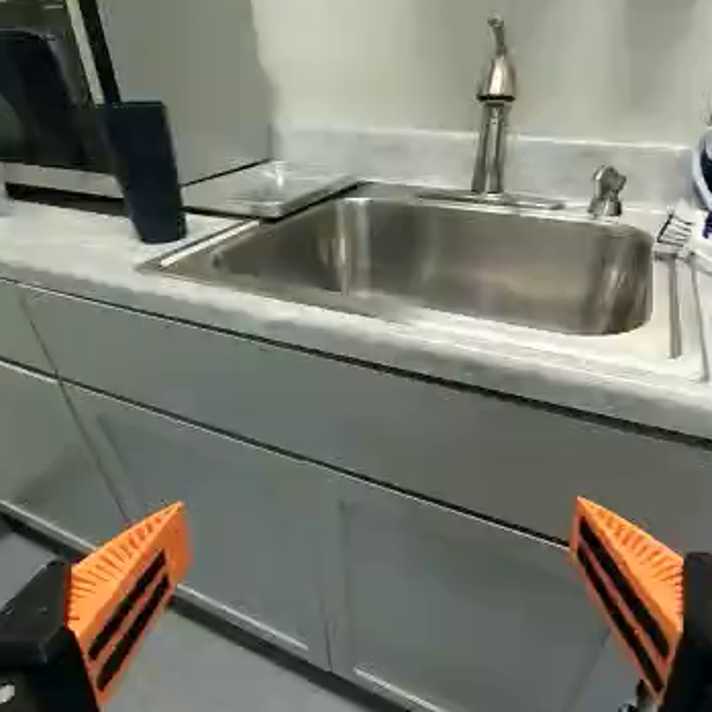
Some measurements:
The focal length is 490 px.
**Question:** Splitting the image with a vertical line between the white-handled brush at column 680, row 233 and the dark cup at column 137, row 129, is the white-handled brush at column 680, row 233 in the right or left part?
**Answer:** right

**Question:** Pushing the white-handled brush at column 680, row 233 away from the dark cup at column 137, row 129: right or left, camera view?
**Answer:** right

